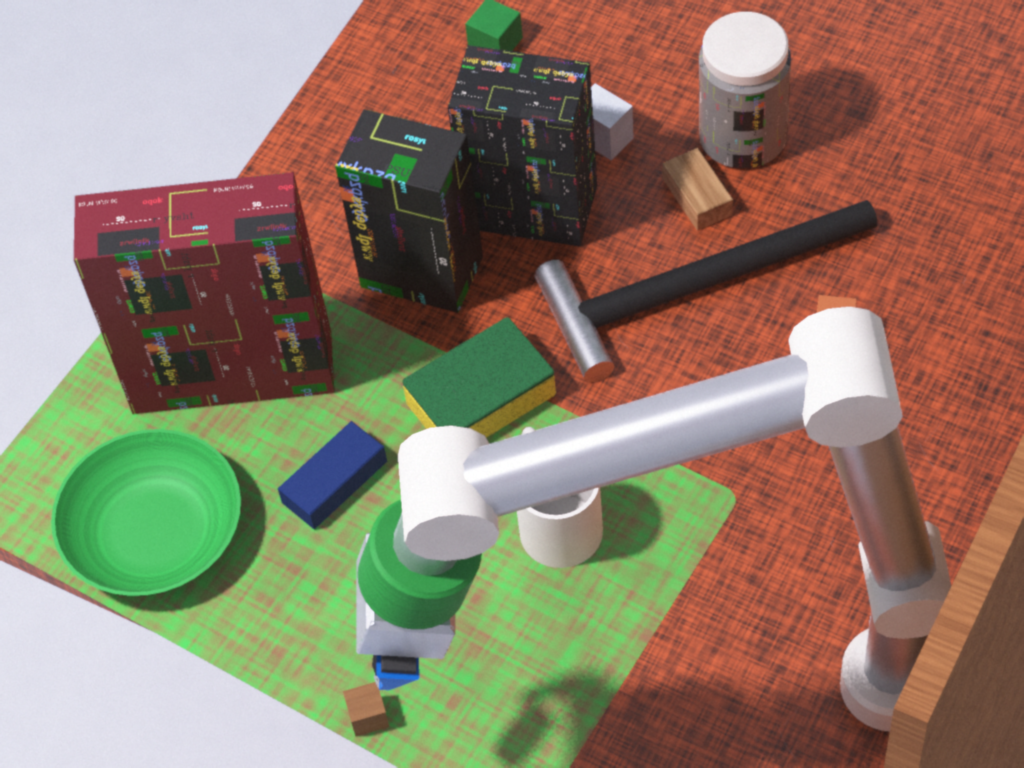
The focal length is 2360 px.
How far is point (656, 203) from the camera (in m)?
2.025
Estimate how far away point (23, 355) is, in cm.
301.9
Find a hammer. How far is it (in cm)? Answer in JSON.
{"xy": [682, 281], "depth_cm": 195.0}
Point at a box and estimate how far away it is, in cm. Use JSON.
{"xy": [528, 142], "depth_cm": 189.8}
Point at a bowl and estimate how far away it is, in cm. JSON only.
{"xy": [145, 512], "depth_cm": 188.8}
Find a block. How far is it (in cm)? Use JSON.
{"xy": [332, 475], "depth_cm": 186.9}
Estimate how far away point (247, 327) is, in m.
1.851
